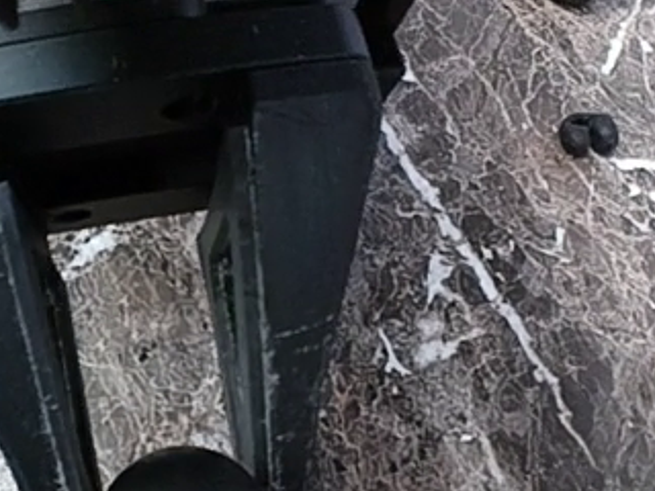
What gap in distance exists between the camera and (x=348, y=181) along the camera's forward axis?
0.313 ft

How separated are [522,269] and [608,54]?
0.141 m

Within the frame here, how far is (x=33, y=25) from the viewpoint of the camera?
0.085 meters

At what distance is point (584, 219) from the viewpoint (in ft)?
0.891

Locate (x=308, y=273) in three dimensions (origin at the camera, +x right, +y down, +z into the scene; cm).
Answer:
(-0.3, 0.4, 9.5)

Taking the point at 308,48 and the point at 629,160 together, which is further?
the point at 629,160

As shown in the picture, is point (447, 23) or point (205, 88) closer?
point (205, 88)

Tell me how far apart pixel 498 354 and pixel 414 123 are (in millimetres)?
101

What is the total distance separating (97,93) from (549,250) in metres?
0.211

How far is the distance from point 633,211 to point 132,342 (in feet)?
0.676

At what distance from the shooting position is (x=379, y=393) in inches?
8.88

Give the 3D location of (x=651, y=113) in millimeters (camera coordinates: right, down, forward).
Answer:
(156, -62, 308)

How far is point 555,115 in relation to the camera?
298 mm

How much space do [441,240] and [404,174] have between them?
31 millimetres

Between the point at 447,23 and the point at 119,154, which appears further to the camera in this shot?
the point at 447,23

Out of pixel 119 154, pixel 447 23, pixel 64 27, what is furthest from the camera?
pixel 447 23

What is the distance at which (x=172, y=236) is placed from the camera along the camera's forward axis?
0.245 meters

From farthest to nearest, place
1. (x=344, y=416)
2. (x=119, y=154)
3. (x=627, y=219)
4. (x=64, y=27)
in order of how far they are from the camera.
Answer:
(x=627, y=219) > (x=344, y=416) > (x=119, y=154) > (x=64, y=27)

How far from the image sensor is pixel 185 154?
0.133 metres

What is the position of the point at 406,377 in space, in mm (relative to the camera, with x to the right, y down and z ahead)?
(27, 43, 230)

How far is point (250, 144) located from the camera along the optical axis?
0.091 meters

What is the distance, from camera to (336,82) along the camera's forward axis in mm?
94

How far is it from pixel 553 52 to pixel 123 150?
0.833ft
